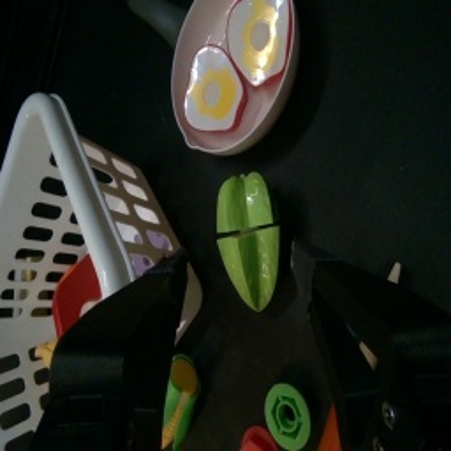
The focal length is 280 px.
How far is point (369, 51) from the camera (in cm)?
19.9
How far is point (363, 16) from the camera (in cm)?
20.3
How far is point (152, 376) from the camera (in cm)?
10.6
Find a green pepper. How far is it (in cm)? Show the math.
Pixel: (249, 238)
Opposite edges: (217, 241), (279, 241)
Span in the image = 279 - 217 = 62 px
Real span ≈ 4.7 cm
Distance from the camera = focal length * real span / span in the image = 280 * 4.7 / 62 = 21.2 cm
